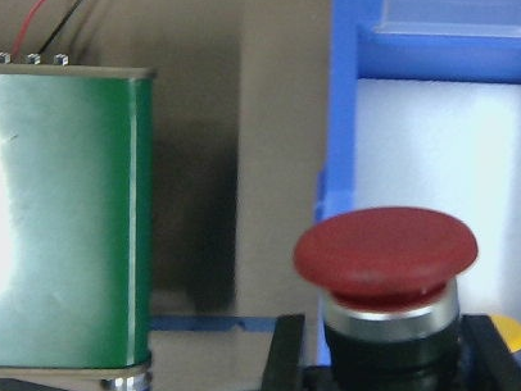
Measured end to end, the red button is approximately 4.0cm.
